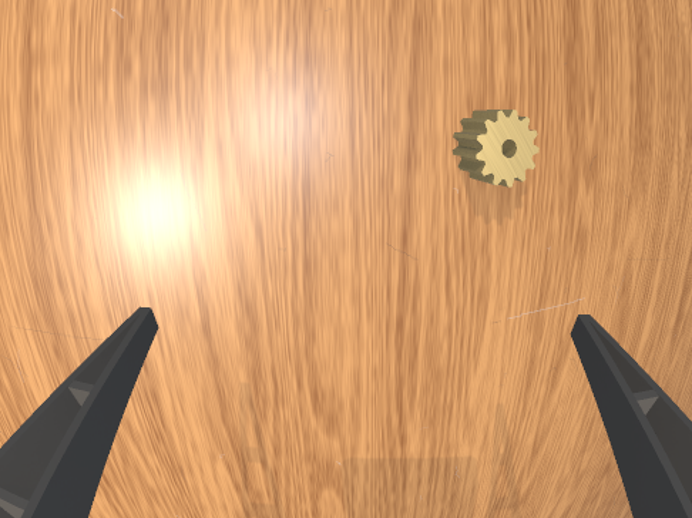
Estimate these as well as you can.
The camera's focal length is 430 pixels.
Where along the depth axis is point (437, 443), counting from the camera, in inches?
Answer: It's 8.6 in away.
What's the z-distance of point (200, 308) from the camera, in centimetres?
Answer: Close to 16.2 cm.
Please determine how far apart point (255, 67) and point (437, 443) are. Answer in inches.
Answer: I'd say 8.0 in.
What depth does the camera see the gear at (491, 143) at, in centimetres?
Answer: The gear at (491, 143) sits about 14.9 cm away.
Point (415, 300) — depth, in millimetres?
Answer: That's 184 mm.
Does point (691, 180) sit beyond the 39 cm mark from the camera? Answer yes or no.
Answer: no
